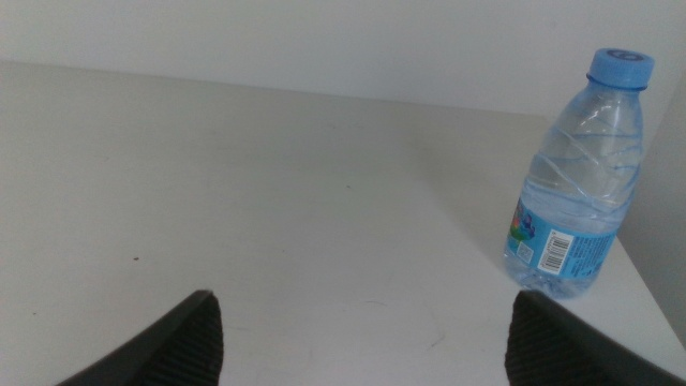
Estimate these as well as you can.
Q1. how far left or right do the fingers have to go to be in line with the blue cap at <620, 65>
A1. right 14.4 cm

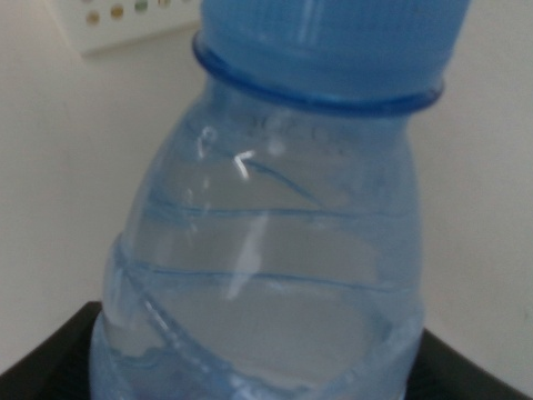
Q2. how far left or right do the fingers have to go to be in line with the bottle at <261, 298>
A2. right 1.5 cm

